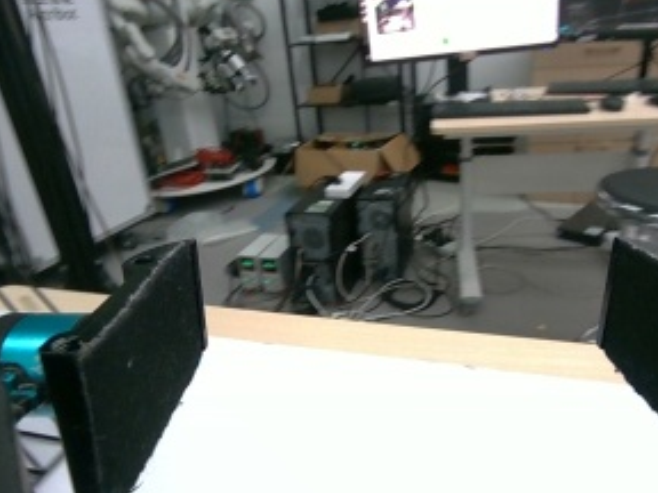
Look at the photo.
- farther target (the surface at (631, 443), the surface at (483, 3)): the surface at (483, 3)
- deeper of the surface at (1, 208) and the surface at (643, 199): the surface at (1, 208)
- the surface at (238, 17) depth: 3.30 m
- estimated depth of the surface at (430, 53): 1.61 m
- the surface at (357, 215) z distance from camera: 1.83 m
